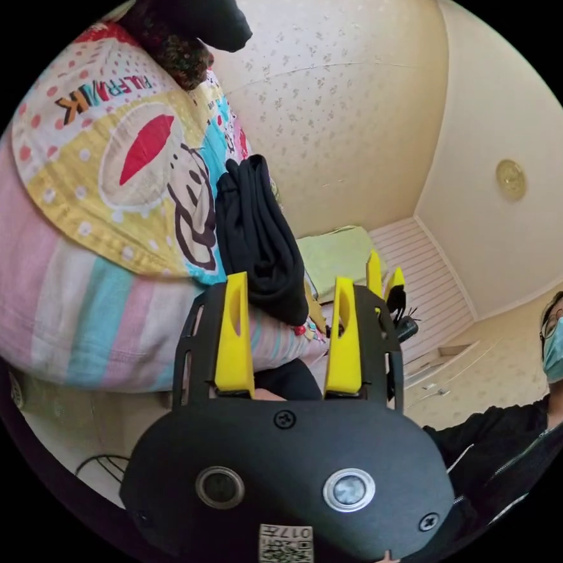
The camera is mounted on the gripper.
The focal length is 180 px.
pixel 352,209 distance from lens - 2.53 metres
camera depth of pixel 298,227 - 2.63 metres
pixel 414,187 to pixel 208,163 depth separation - 1.98 metres
